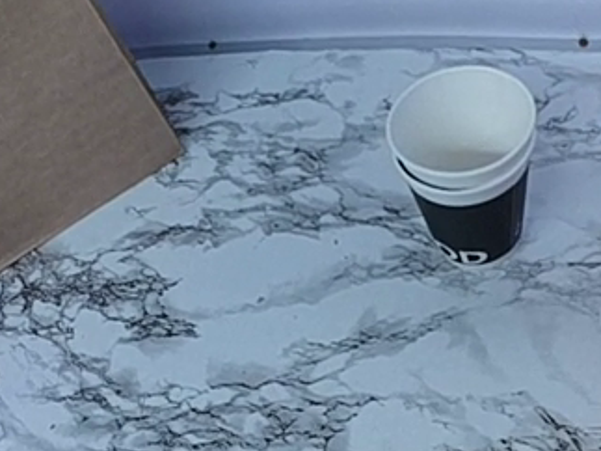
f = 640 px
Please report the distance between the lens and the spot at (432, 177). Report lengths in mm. 351 mm
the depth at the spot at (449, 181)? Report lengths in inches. 14 in
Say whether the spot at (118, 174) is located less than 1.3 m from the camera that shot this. yes
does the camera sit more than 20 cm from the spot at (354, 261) yes
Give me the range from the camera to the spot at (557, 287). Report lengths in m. 0.42 m
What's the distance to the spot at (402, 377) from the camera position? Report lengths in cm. 42 cm
